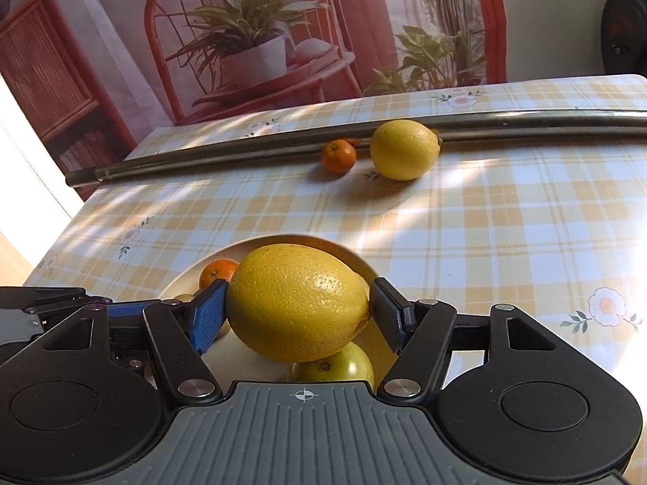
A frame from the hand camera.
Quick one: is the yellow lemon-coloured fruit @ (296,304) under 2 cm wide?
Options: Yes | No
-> No
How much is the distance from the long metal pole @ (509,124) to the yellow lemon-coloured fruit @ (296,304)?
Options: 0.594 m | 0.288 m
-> 0.288 m
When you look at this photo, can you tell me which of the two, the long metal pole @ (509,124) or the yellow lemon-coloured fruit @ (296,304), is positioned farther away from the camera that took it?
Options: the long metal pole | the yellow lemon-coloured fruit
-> the long metal pole
